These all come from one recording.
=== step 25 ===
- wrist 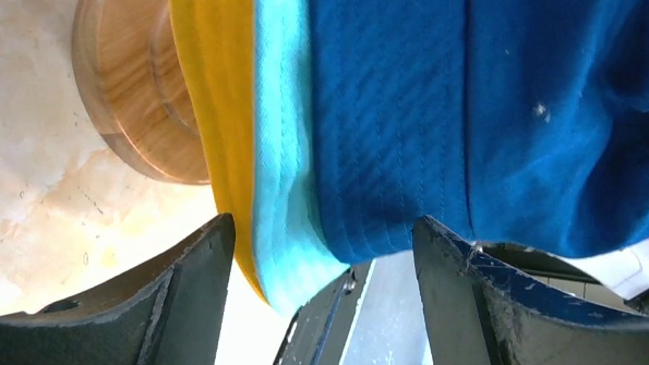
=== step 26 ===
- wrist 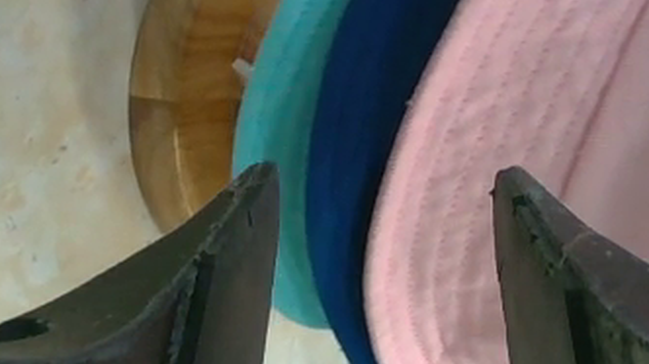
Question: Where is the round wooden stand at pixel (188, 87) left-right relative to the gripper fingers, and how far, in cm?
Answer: left 7.0

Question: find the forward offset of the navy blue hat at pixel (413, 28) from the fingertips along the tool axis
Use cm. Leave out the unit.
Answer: 6.2

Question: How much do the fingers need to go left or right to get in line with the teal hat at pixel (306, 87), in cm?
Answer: left 2.2

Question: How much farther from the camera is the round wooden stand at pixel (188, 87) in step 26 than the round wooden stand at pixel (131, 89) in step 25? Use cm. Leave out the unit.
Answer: 4.1

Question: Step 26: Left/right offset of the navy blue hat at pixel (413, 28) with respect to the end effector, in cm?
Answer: right 0.7

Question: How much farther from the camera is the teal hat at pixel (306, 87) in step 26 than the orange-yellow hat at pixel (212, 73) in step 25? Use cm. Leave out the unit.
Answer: 7.1

